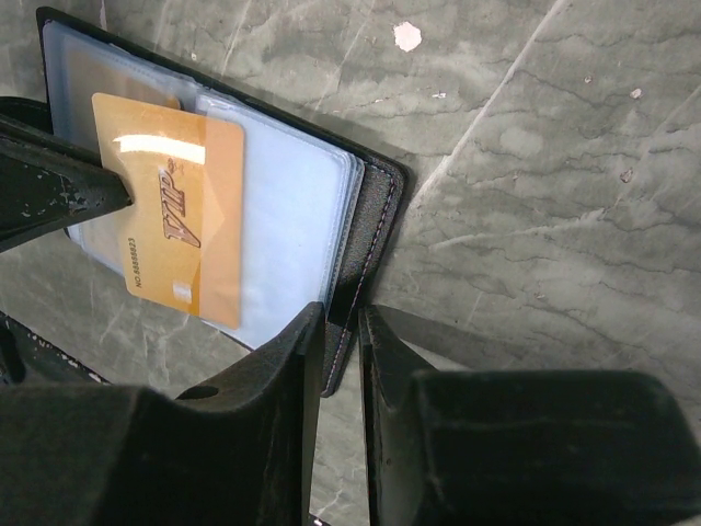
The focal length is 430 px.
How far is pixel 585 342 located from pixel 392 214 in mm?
66

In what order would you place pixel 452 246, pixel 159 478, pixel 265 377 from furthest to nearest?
pixel 452 246 > pixel 265 377 > pixel 159 478

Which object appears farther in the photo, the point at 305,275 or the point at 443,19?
the point at 305,275

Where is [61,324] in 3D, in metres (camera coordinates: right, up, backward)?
(-0.188, -0.041, -0.271)

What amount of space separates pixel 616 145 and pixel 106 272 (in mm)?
229

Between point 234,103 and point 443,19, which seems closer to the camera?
point 443,19

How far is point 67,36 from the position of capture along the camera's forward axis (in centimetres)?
15.3

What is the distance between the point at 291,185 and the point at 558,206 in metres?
0.076

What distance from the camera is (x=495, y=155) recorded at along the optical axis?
0.367ft

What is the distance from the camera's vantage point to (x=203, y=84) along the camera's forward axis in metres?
0.142

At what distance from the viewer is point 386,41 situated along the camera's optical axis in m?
0.113

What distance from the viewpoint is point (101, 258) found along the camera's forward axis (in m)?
0.196

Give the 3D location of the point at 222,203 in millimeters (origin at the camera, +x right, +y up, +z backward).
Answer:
(-47, 20, -148)

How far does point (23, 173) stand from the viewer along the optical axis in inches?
5.20

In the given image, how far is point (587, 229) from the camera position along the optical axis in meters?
0.109

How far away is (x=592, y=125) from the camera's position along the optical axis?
0.100 metres

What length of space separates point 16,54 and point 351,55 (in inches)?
6.42

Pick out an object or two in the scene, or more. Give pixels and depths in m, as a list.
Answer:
- orange credit card (175, 219): 0.158 m
